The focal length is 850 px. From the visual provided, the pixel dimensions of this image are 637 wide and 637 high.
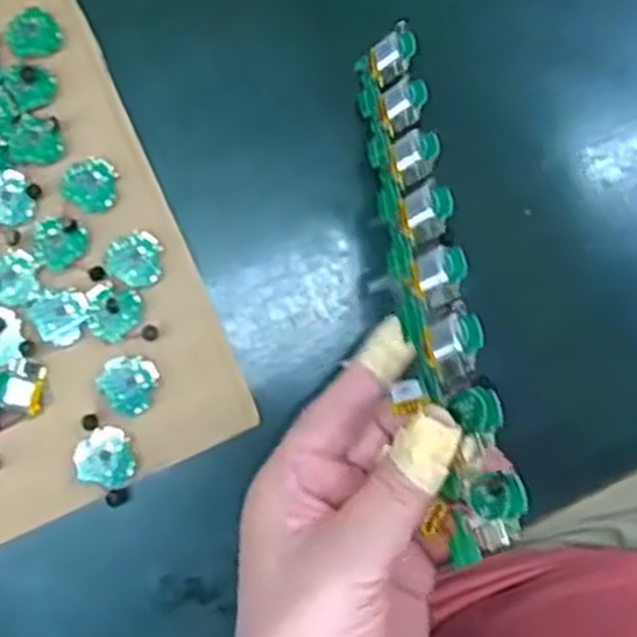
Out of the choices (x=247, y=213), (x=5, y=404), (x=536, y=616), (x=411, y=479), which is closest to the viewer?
(x=411, y=479)

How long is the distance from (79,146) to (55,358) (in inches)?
3.76

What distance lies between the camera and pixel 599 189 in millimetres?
415

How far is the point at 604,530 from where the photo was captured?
0.517m

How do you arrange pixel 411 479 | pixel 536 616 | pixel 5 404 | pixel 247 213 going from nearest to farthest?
pixel 411 479 < pixel 5 404 < pixel 247 213 < pixel 536 616

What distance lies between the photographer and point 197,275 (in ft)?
1.237

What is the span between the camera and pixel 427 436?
29.9 cm

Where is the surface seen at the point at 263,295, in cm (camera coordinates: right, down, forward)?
(-2.6, -1.1, 38.4)

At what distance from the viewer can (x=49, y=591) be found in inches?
14.25

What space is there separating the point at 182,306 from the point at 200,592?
12.1 centimetres

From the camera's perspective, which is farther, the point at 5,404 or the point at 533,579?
the point at 533,579

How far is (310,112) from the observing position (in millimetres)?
402

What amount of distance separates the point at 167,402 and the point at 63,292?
0.066 m

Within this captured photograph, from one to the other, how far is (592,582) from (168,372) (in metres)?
0.242

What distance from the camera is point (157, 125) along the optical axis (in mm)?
382

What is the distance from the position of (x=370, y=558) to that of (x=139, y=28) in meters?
0.255

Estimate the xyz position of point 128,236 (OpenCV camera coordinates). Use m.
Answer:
(-0.084, -0.036, 0.367)

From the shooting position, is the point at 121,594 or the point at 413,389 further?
the point at 121,594

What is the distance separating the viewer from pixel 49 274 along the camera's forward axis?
1.185 ft

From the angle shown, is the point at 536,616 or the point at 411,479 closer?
the point at 411,479

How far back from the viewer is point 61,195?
363 mm

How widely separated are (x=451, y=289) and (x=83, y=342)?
15.7 centimetres

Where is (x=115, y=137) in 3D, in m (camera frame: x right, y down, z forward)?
(-0.093, -0.082, 0.373)
